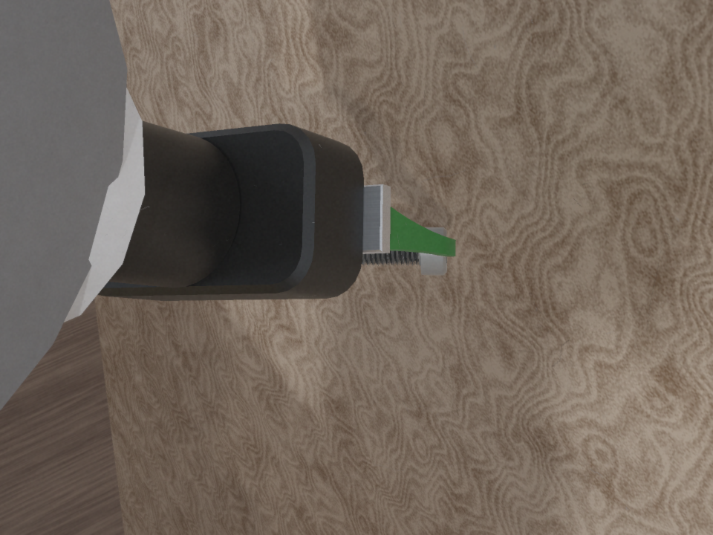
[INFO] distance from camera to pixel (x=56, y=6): 7.6 inches
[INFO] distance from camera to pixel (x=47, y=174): 8.2 inches
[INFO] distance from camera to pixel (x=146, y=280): 11.6 inches
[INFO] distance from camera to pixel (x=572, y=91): 15.2 inches
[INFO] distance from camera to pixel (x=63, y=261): 8.9 inches
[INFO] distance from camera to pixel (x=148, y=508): 46.3 inches
